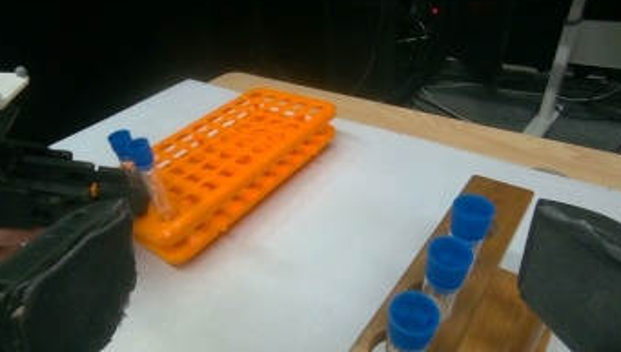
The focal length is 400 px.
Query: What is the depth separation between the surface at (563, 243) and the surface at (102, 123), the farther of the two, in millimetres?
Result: Approximately 491 mm
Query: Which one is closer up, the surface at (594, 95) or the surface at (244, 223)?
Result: The surface at (244, 223)
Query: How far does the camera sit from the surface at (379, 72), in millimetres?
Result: Approximately 1652 mm
